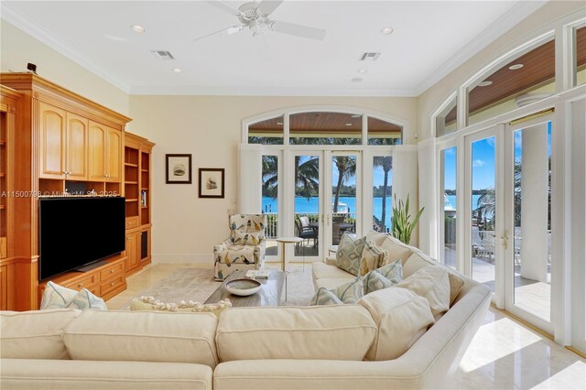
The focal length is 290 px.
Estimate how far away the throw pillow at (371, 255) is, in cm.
288.7
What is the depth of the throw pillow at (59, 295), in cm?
138.4
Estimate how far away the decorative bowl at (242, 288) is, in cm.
275.4
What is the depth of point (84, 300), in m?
1.397
